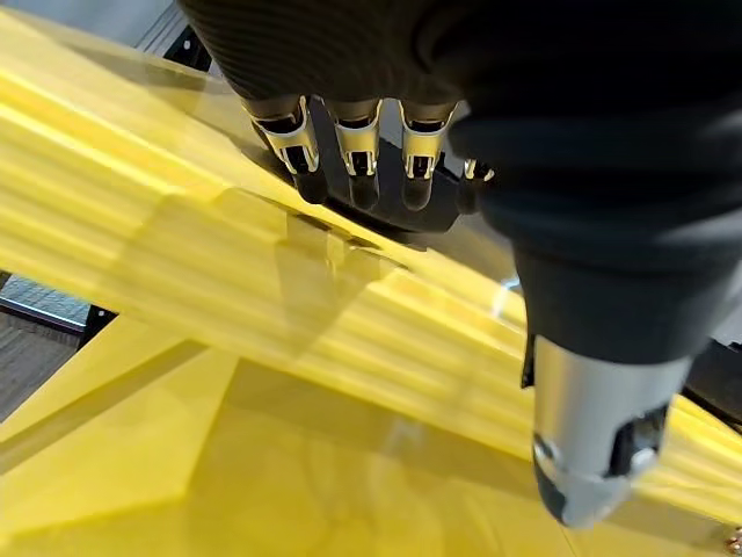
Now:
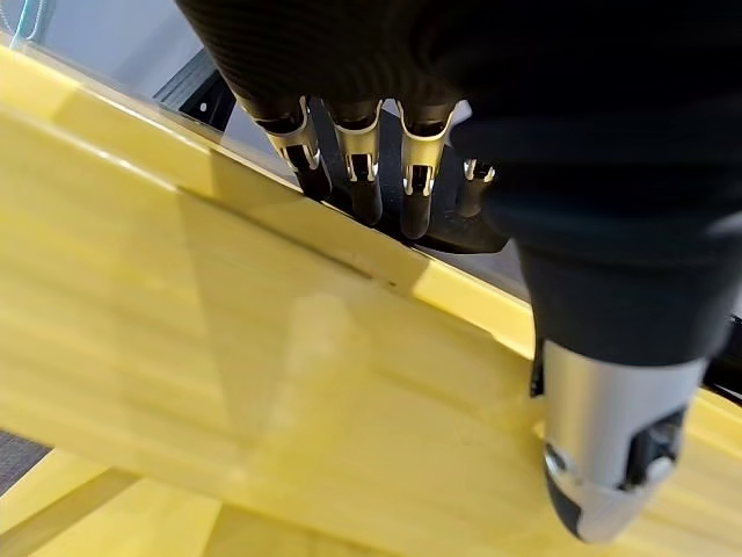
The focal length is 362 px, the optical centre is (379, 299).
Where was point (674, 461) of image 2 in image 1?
on the gripper
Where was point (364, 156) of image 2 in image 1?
on the gripper
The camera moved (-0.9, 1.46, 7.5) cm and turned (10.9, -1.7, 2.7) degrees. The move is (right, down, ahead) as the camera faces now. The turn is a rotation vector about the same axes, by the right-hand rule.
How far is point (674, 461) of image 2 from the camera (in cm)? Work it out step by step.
Match in image 1: it moves with the camera, so can't triangulate
Depth ≈ 7.5 cm
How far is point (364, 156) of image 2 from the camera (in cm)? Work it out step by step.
Match in image 1: it moves with the camera, so can't triangulate
Depth ≈ 15.2 cm
